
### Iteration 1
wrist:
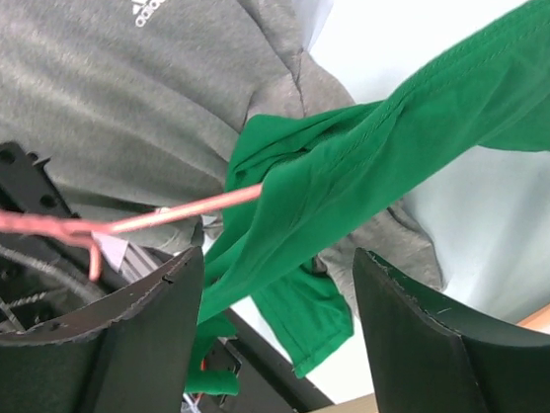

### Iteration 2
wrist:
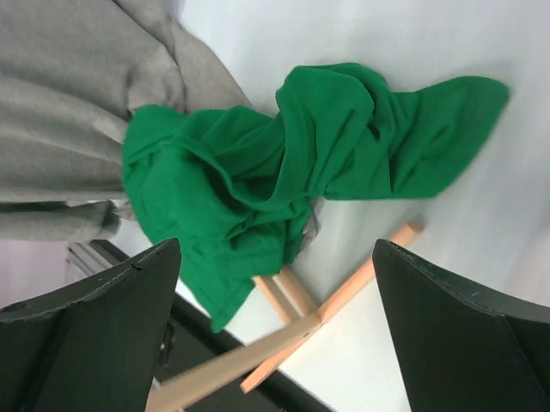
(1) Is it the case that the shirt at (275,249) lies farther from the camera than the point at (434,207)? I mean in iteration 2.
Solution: Yep.
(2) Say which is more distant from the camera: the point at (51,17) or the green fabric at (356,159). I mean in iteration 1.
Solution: The point at (51,17).
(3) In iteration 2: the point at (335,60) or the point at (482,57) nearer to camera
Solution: The point at (482,57).
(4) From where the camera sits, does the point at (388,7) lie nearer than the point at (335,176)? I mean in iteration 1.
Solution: Nope.
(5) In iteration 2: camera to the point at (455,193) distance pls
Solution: 26 cm.
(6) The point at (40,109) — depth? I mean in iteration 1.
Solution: 40 cm.
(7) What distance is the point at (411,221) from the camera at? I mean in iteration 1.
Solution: 39 cm.
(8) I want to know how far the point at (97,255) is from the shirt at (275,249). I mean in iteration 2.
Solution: 49 cm.
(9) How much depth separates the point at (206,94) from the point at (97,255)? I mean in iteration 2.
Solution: 22 cm.
